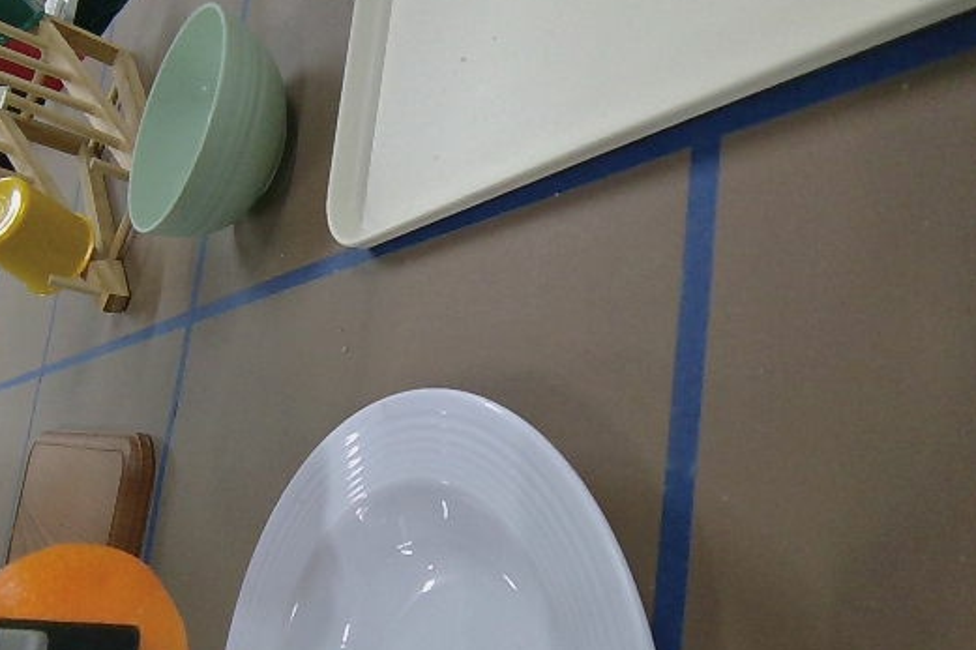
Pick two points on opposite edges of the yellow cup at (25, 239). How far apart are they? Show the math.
True size ≈ 6.5 cm
Endpoints: (6, 271), (51, 199)
Apparent size = sqrt((51 - 6)^2 + (271 - 199)^2) = 85 px
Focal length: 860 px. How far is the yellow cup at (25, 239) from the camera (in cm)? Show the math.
Depth = focal length * true size / apparent size = 860 * 6.5 / 85 = 65.8 cm
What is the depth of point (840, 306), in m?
0.209
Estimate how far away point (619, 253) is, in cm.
27.1
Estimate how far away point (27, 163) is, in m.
0.789
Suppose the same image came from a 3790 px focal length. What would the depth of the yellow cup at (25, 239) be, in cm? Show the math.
Depth = focal length * true size / apparent size = 3790 * 6.5 / 85 = 289.8 cm
